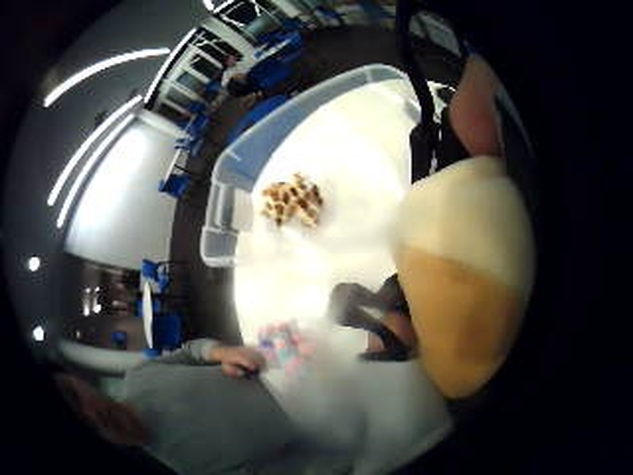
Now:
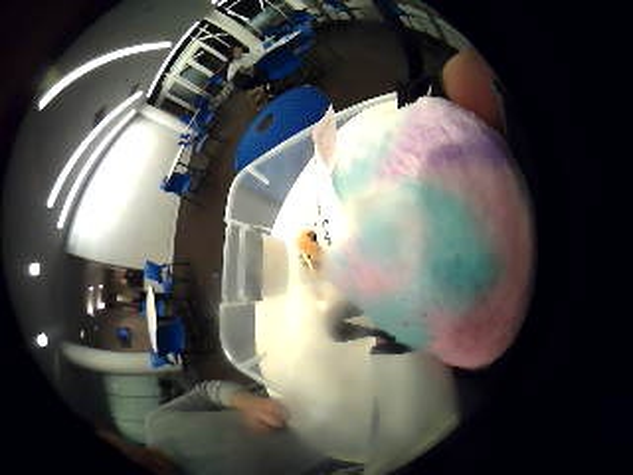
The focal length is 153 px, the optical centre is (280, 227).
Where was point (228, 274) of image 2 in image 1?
[213, 205]
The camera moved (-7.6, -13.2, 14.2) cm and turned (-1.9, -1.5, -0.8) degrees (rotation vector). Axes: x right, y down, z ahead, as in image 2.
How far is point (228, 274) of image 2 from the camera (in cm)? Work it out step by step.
Same point in image 1: (213, 205)
Lens distortion: small
With the camera's turn undone = (213, 205) rotated by (1.9, 1.5, 0.8) degrees = (218, 199)
Parallax in y = 199 − 274 = -75 px
Pixels from centre = 199 − 227 = -28 px
Depth = (focal length × move down − pixels from centre × move ahead) ÷ parallax = (153 × (-13.2) − (-28) × 14.2) ÷ (-75) = (-2019.6 − (-397.6)) ÷ (-75) = -1622 ÷ (-75) = 21.6 cm
